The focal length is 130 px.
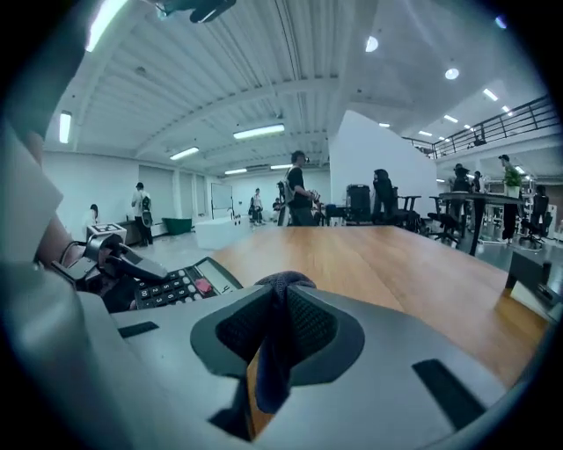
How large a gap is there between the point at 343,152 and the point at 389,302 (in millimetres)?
3719

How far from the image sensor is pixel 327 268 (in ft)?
1.123

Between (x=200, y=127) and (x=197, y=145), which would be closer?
(x=200, y=127)

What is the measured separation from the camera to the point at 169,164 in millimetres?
4050

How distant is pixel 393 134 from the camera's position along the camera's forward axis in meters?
2.990

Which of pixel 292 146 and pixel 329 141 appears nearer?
pixel 329 141

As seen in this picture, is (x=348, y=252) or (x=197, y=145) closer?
(x=348, y=252)

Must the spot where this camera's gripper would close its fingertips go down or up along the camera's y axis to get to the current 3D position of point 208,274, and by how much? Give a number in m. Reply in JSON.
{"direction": "down", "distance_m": 0.036}

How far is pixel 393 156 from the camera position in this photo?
297.7 centimetres

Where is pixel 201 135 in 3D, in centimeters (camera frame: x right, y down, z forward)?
(-214.7, -234.3, 287.6)

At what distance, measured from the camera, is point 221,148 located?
12.654ft

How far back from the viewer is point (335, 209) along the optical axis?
175.5 cm

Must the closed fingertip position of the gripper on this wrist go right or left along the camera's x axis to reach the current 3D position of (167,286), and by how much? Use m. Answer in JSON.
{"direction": "left", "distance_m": 0.161}

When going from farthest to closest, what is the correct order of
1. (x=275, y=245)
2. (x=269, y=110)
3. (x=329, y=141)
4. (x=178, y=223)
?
(x=178, y=223), (x=329, y=141), (x=269, y=110), (x=275, y=245)

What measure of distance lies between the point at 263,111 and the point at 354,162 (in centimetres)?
252.7

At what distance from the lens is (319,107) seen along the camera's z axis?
2.178 metres

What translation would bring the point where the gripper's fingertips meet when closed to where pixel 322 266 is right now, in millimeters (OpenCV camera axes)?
(122, 71, 248)

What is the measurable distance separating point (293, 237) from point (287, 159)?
16.356 feet

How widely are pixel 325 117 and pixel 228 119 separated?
2206 millimetres

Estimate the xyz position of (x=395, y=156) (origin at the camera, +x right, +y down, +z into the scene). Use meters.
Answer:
(3.366, -1.953, 2.972)

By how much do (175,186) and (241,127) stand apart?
12.784 ft

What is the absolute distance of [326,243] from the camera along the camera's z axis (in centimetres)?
56.1

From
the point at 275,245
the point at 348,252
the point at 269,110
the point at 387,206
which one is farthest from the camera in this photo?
the point at 269,110

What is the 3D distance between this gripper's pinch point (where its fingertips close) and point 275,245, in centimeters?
45.6

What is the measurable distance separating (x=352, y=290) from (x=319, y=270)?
0.353 ft

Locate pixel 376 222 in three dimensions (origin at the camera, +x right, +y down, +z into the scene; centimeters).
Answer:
(237.9, 0.3, 290.3)

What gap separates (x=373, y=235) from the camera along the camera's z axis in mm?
623
